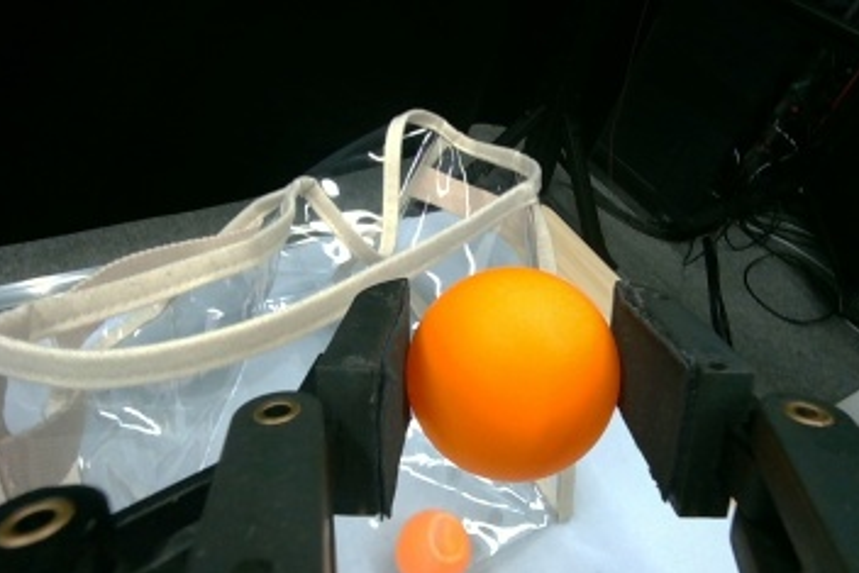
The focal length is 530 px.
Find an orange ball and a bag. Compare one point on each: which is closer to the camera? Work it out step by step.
Orange ball: pixel (435, 544), depth ≈ 27.1 cm
Bag: pixel (118, 366), depth ≈ 12.2 cm
Comparison: 12.2 < 27.1
Answer: bag
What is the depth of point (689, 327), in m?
0.080
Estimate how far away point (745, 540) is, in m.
0.067
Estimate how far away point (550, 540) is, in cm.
31.6
